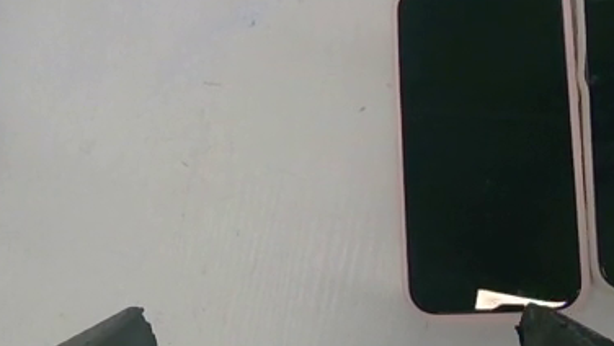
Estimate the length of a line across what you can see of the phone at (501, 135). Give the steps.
True span ≈ 7.4 cm
Edges: (402, 140), (578, 132)
Span in pixels = √((578 - 402)² + (140 - 132)²) = 176 px
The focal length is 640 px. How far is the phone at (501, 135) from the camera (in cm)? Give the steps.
Distance from the camera = focal length · true span / span in pixels = 640 · 7.4 / 176 = 26.9 cm
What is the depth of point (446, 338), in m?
0.271
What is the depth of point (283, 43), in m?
0.313
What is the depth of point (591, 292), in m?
0.252
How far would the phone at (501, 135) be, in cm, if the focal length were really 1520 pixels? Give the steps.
Distance from the camera = focal length · true span / span in pixels = 1520 · 7.4 / 176 = 63.9 cm
